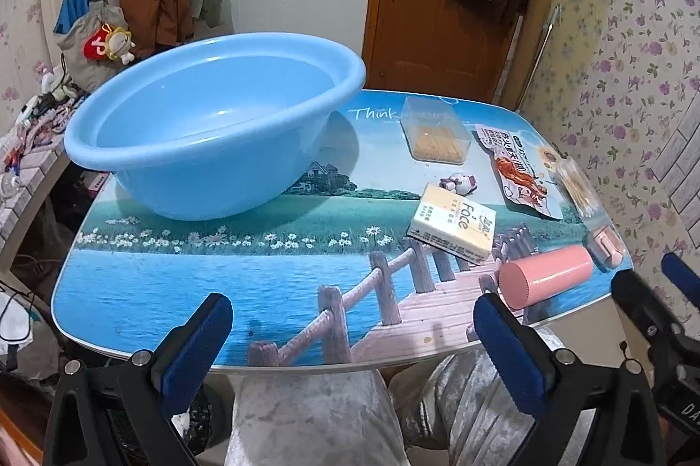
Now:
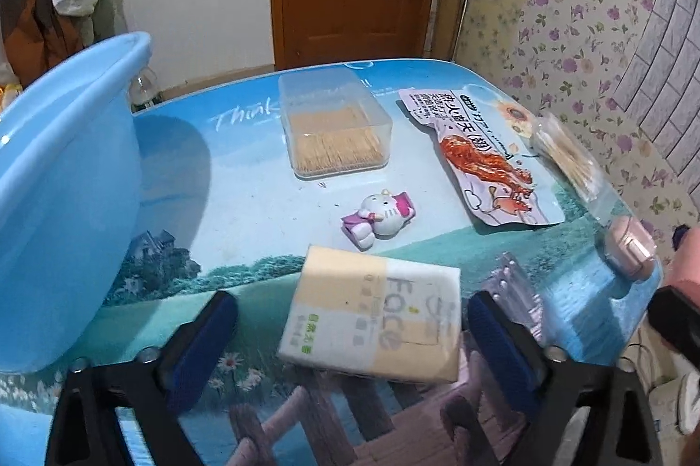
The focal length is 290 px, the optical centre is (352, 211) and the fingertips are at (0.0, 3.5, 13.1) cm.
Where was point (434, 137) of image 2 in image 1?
[492, 156]
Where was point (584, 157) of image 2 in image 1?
[587, 189]
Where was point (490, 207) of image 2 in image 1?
[517, 197]
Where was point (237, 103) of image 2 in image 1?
[369, 106]
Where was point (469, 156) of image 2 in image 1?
[511, 170]
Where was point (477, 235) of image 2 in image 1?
[507, 210]
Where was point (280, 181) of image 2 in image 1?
[402, 157]
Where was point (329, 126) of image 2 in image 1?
[435, 134]
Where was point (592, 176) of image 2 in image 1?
[589, 200]
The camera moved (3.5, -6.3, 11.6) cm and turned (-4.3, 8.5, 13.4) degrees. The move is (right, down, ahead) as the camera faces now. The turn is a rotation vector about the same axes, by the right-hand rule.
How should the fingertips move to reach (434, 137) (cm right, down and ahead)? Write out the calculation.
Match in image 1: (492, 156)
Lens distortion: too large to triangulate
Estimated depth ≈ 20.5 cm
Right of the camera ≈ 6.1 cm
Down from the camera ≈ -5.5 cm
From the fingertips = (right, down, depth) - fingertips = (6.1, -5.5, 20.5) - (0.0, 3.5, 13.1) = (6.1, -9.0, 7.4) cm
Between the fingers? no
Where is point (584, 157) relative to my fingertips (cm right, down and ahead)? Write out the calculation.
Match in image 1: (587, 189)
Lens distortion: too large to triangulate
Estimated depth ≈ 18.5 cm
Right of the camera ≈ 19.9 cm
Down from the camera ≈ -4.6 cm
From the fingertips = (right, down, depth) - fingertips = (19.9, -4.6, 18.5) - (0.0, 3.5, 13.1) = (19.9, -8.1, 5.4) cm
Between the fingers? no
